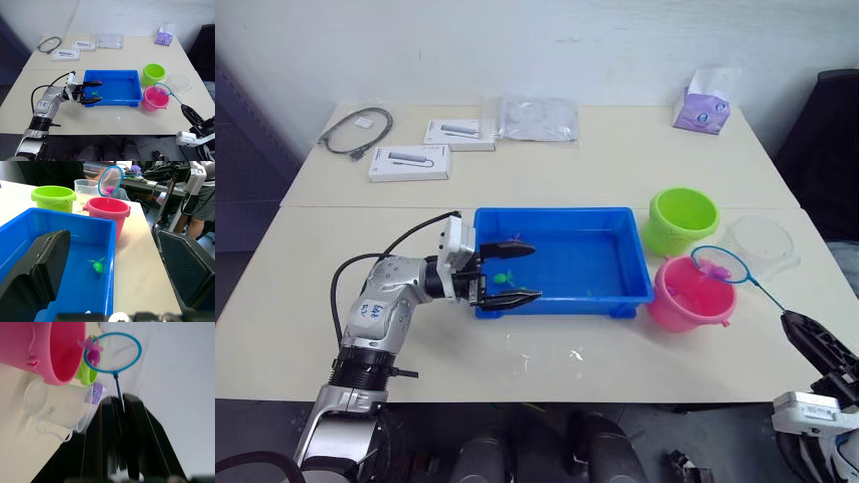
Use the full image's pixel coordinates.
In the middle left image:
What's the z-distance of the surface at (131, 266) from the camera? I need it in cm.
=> I'd say 30.1 centimetres.
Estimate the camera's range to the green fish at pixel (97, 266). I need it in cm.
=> 24.7 centimetres or so.
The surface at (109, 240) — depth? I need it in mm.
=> I'd say 236 millimetres.
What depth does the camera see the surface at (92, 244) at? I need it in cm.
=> The camera is 31.2 centimetres from the surface at (92, 244).
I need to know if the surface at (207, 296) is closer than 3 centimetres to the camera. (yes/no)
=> No.
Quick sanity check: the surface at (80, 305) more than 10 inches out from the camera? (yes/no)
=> No.
